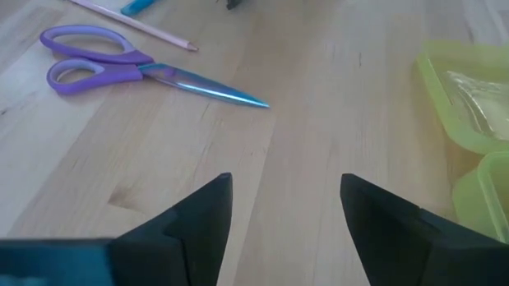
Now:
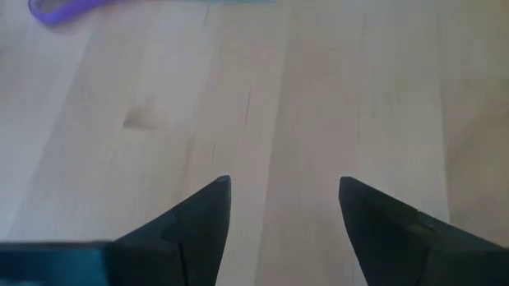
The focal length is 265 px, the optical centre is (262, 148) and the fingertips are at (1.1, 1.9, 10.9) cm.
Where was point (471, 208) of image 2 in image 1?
out of view
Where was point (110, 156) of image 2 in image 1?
[87, 231]
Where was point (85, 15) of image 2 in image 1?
[97, 90]
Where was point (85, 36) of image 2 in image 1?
[92, 109]
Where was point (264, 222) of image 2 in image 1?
out of view
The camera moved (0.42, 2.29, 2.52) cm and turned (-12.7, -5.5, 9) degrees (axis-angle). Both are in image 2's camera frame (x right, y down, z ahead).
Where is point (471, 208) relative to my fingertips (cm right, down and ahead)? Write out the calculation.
Match in image 1: out of view, so can't triangulate
Depth ≈ 13.0 cm
Right of the camera ≈ 10.4 cm
Down from the camera ≈ 3.0 cm
Offset = (right, down, depth) − fingertips = (10.4, 3.0, 13.0) − (1.1, 1.9, 10.9) = (9.3, 1.1, 2.1) cm
Between the fingers? no
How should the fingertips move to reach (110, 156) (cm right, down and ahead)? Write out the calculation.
Match in image 1: (87, 231)
Lens distortion: small
Without the rotation = (87, 231) rotated by (12.7, 5.5, -9) degrees = (138, 189)
Parallax in y = 189 − 156 = 33 px
Pixels from centre = 189 − 148 = 41 px
Depth = (focal length × move down − pixels from centre × move ahead) ÷ parallax = (265 × 2.29 − 41 × 2.52) ÷ 33 = (606.85 − 103.32) ÷ 33 = 503.53 ÷ 33 = 15.3 cm
Right of the camera = (x − centre x) × depth ÷ focal length = (110 − 262) × 15.3 ÷ 265 = -8.8 cm
Down from the camera = (y − centre y) × depth ÷ focal length = (156 − 148) × 15.3 ÷ 265 = 0.5 cm
Offset = (right, down, depth) − fingertips = (-8.8, 0.5, 15.3) − (1.1, 1.9, 10.9) = (-9.9, -1.4, 4.4) cm
Between the fingers? no
